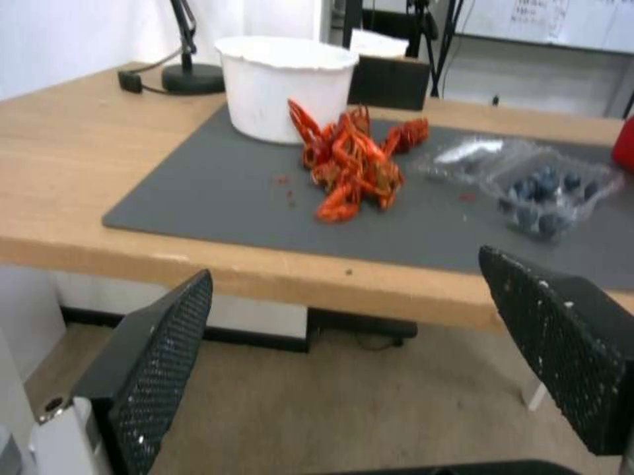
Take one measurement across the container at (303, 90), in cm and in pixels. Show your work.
True size ~ 18.3 cm
Edge pixels: (225, 87), (348, 93)
Size in pixels = sqrt((348 - 225)**2 + (93 - 87)**2) = 123 px
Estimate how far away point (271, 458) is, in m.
0.928
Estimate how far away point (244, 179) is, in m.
0.387
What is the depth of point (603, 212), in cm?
39.8
